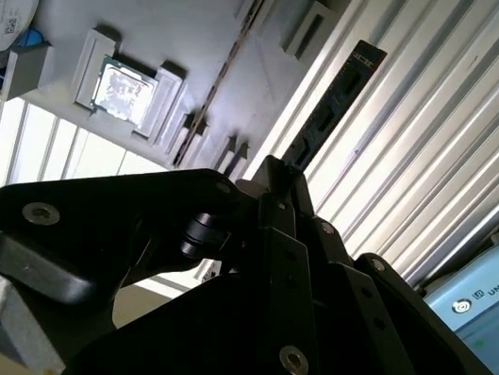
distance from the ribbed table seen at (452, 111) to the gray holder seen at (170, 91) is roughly 20.8 cm
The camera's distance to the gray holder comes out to 25.7 cm.
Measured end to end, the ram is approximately 5.2 cm.
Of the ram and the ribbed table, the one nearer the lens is the ram.
